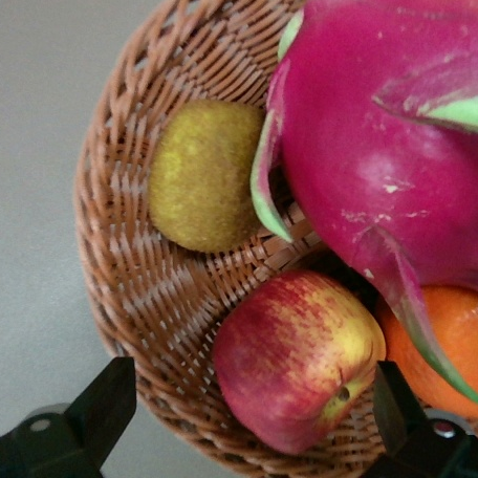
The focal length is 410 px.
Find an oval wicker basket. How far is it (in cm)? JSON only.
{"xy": [163, 297], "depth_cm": 19.3}
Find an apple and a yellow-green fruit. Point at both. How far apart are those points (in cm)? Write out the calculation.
Apple: at (297, 351), depth ≈ 15.2 cm
Yellow-green fruit: at (201, 210), depth ≈ 16.6 cm
Offset in the image plane ≈ 6.6 cm
Depth offset = 16.6 - 15.2 = 1.4 cm
Straight-line distance = √(offset in the image plane² + depth offset²) = √(6.6² + 1.4²) = 6.7 cm
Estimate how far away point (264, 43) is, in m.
0.185
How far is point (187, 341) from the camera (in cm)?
19.5
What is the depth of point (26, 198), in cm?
23.8
